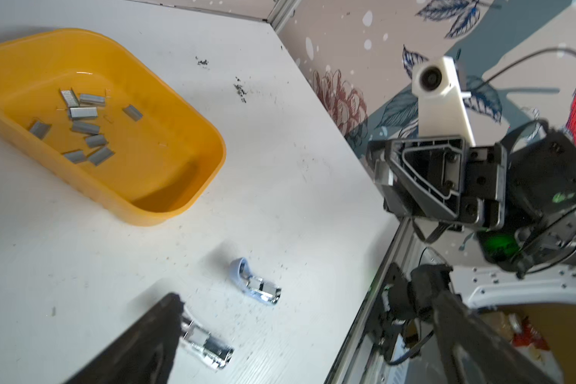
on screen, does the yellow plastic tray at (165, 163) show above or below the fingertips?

Above

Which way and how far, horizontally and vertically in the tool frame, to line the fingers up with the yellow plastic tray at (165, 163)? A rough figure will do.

Left: 21 cm and down: 9 cm

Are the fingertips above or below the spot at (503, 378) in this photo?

Above

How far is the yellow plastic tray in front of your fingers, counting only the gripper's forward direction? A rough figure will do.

28 cm

